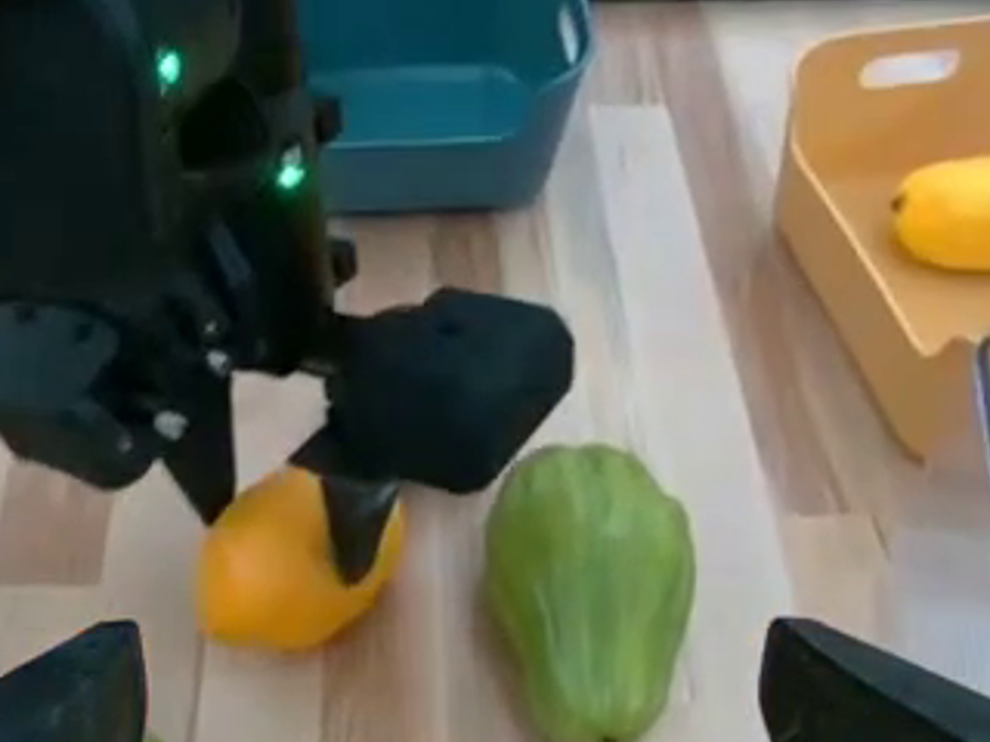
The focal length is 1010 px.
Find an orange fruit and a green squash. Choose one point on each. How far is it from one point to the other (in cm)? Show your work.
Orange fruit: at (276, 601), depth ≈ 33.2 cm
Green squash: at (586, 524), depth ≈ 33.2 cm
Difference in the image plane ≈ 10.5 cm
Depth difference = 33.2 − 33.2 = 0.0 cm
Total distance = √(difference in the image plane² + depth difference²) = √(10.5² + 0.0²) = 10.5 cm
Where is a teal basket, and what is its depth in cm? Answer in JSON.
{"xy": [443, 13], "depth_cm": 53.5}
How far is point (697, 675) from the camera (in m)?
0.36
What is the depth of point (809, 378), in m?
0.43
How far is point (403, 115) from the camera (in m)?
0.54
